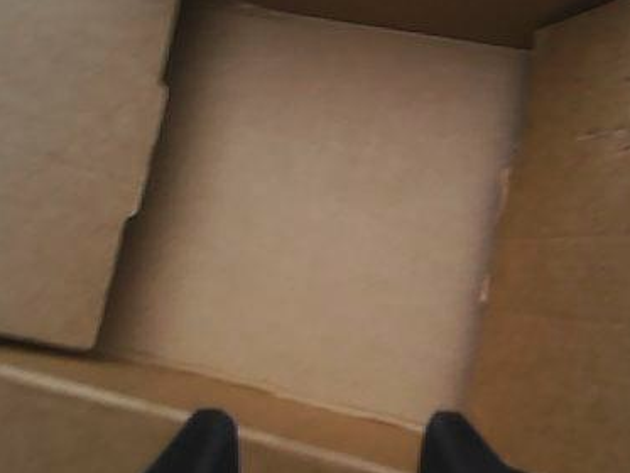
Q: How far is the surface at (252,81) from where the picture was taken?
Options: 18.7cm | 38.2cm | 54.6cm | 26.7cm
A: 38.2cm
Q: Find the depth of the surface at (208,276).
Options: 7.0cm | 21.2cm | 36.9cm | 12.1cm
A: 36.9cm
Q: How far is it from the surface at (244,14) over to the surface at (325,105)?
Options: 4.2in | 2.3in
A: 2.3in
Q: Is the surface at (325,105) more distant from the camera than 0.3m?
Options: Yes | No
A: Yes
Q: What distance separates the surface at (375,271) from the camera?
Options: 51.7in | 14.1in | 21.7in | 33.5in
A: 14.1in
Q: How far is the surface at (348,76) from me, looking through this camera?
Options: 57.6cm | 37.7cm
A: 37.7cm
